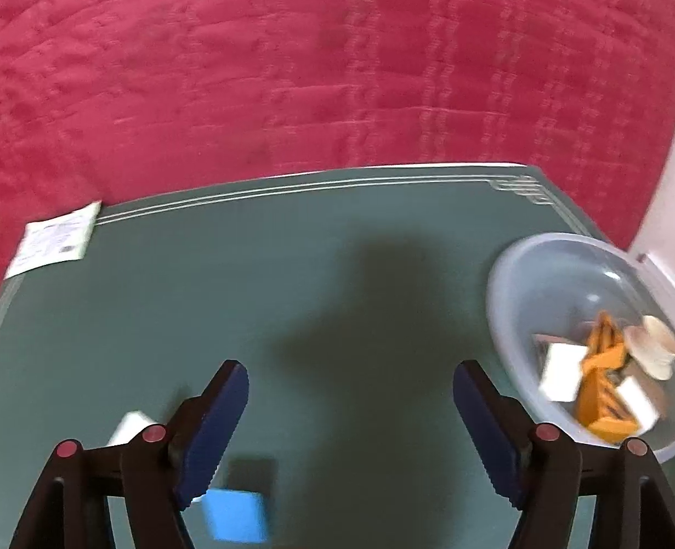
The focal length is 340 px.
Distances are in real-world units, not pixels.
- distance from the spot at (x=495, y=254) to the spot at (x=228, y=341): 25.0 cm
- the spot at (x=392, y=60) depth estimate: 33.9 cm
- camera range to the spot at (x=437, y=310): 25.4 cm
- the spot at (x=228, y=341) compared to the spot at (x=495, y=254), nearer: the spot at (x=228, y=341)
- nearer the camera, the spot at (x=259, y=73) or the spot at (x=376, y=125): the spot at (x=259, y=73)
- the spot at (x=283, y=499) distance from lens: 15.7 cm
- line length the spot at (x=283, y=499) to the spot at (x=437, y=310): 17.5 cm
